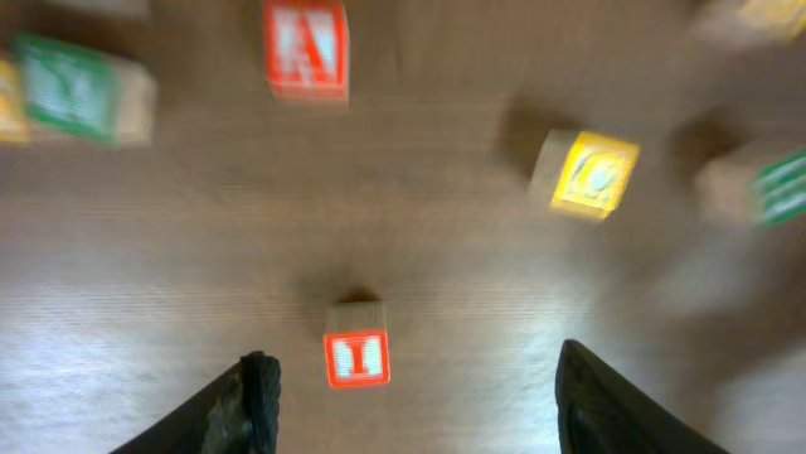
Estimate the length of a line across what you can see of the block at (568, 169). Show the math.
Actual size ~ 4.2 cm
Edge pixels: (537, 161), (626, 185)
Size in the image = sqrt((626 - 537)**2 + (185 - 161)**2) = 92 px
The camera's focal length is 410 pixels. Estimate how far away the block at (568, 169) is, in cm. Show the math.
Depth = focal length * actual size / size in the image = 410 * 4.2 / 92 = 18.7 cm
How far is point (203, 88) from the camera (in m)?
0.185
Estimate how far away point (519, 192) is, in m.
0.210
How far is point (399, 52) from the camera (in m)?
0.187
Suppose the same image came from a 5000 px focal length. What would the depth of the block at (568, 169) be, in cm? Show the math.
Depth = focal length * actual size / size in the image = 5000 * 4.2 / 92 = 228.3 cm
